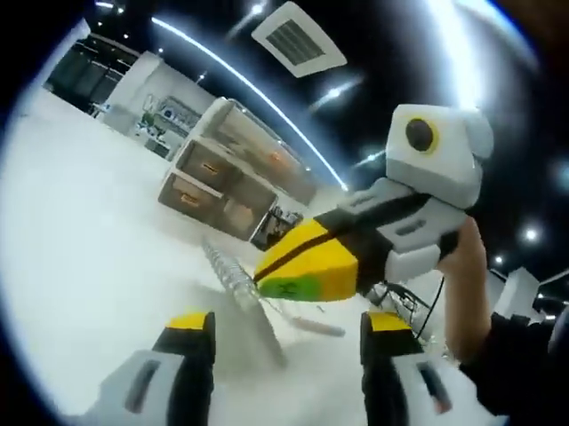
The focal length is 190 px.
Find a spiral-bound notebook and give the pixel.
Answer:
(241, 289)

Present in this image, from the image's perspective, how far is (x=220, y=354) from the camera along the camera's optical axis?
4.42 inches

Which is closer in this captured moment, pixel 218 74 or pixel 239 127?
pixel 239 127

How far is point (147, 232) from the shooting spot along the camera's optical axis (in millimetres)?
190

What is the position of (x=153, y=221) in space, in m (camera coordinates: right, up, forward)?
(-0.199, 0.005, 0.226)

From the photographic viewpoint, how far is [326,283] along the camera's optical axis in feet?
0.266

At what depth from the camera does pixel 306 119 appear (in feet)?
10.853

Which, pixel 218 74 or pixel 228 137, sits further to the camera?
pixel 218 74

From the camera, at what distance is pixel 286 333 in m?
0.198

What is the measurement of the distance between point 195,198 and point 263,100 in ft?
13.475

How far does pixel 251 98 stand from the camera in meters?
3.513

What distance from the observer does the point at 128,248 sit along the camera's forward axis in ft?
0.460

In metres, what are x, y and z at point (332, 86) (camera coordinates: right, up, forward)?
(0.637, 2.011, 2.125)

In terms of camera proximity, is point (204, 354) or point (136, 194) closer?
point (204, 354)

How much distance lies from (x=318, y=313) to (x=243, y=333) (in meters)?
0.158

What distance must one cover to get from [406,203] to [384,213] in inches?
0.80

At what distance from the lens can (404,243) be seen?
0.261ft

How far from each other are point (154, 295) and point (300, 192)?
0.902 feet
